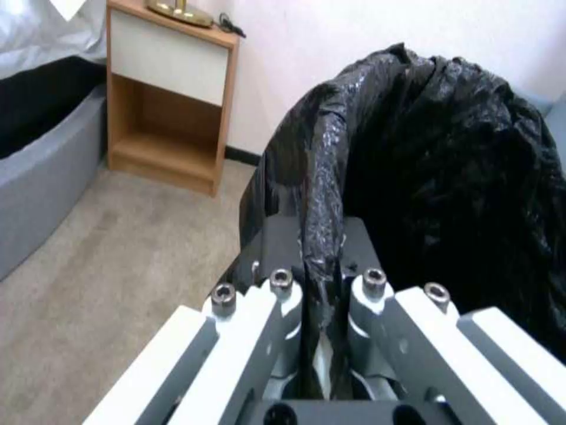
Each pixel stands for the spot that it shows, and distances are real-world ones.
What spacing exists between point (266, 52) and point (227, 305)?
1.309 m

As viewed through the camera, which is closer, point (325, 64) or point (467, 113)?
point (467, 113)

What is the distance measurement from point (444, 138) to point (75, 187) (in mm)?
1009

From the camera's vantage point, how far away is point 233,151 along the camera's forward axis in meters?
1.411

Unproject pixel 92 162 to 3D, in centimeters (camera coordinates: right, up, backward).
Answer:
(-64.8, 12.7, -97.7)

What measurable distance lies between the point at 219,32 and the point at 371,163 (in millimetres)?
995

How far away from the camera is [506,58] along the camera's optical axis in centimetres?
130.4

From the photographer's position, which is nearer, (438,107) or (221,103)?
(438,107)

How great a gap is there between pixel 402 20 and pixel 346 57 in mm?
260

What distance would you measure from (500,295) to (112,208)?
1016 mm

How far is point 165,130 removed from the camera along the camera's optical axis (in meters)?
1.291

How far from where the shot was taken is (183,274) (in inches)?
32.27

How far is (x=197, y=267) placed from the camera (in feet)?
2.806

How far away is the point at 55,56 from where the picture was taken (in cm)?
72.4

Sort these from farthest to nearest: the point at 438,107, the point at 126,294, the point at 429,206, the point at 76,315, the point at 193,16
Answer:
the point at 193,16, the point at 126,294, the point at 76,315, the point at 429,206, the point at 438,107

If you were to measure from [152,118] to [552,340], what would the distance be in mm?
1417

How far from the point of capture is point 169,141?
1.230 metres

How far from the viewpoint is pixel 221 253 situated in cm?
92.6

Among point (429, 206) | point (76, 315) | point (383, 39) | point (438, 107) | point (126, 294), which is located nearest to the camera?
point (438, 107)

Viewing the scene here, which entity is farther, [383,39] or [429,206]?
[383,39]

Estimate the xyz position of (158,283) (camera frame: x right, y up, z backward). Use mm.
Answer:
(-333, -144, -772)

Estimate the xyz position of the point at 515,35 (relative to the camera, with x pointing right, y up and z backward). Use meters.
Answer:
(1.037, 0.591, -1.269)

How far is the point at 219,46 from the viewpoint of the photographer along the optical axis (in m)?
0.943
